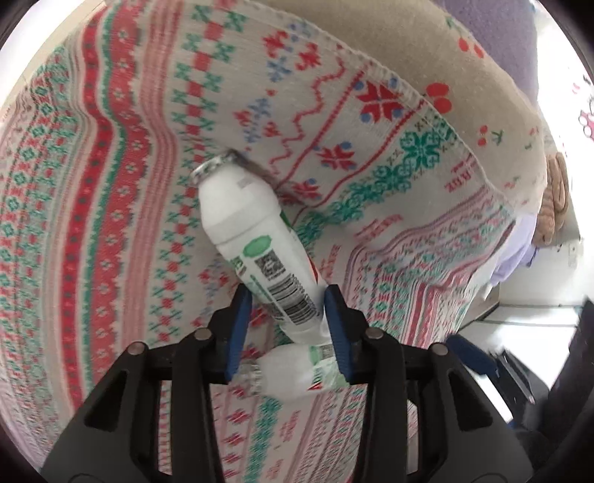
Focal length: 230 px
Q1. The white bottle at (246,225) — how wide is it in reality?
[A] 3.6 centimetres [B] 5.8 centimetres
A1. A

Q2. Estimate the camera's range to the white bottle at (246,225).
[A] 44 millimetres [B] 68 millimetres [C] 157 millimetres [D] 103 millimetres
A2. D

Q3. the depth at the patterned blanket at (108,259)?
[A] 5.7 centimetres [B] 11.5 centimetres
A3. B

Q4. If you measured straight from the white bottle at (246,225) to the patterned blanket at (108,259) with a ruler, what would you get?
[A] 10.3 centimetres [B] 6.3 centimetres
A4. A

